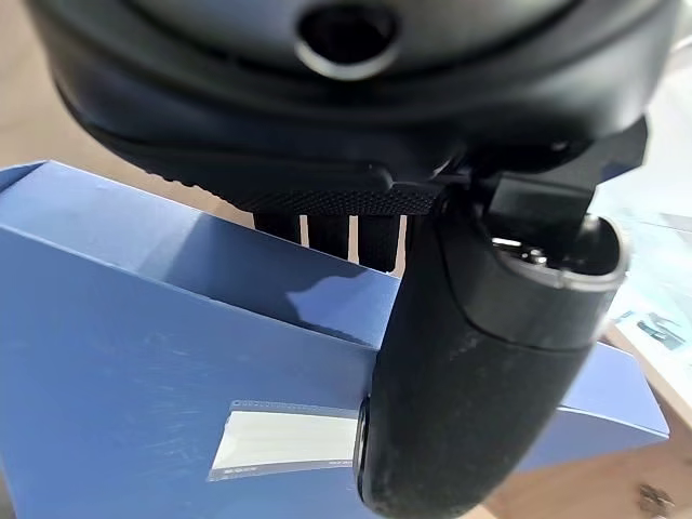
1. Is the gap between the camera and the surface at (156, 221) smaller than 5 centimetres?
no
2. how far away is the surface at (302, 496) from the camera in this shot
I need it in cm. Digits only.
14.3
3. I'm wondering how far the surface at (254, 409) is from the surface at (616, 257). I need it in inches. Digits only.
4.3
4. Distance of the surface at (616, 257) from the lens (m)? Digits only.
0.059
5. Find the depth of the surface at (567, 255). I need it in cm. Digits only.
6.3
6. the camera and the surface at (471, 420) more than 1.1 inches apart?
yes
